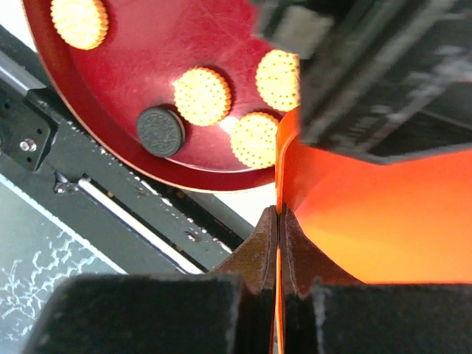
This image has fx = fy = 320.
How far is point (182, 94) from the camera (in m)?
0.27
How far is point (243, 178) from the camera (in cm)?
28.2
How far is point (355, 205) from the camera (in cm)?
15.4
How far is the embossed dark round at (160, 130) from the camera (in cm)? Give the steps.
Real size: about 4.4 cm
Opposite edges: (160, 108), (160, 156)
Size in pixels = 156 - 108 = 48 px
Depth = focal length * real size / size in pixels = 320 * 4.4 / 48 = 29.3 cm
